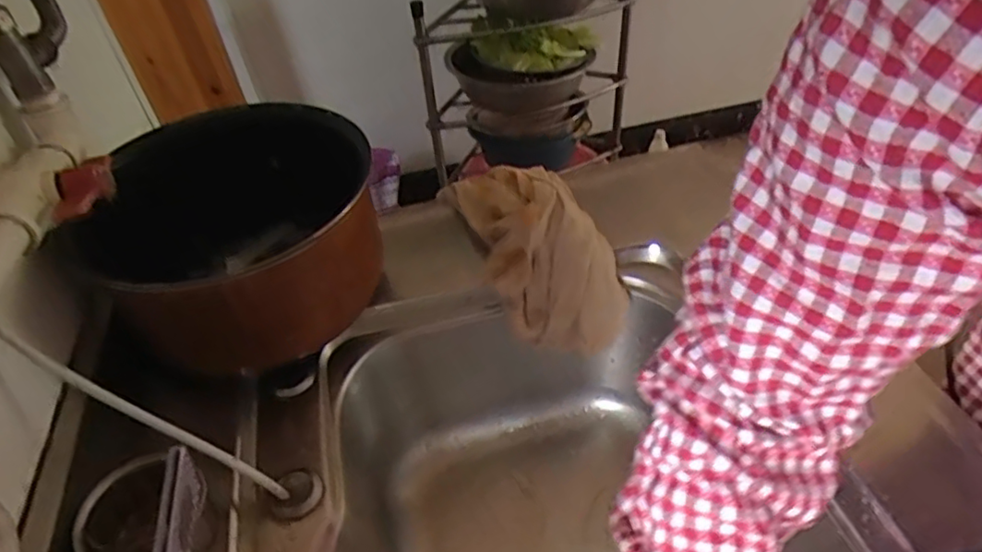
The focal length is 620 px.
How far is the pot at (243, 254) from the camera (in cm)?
51.3
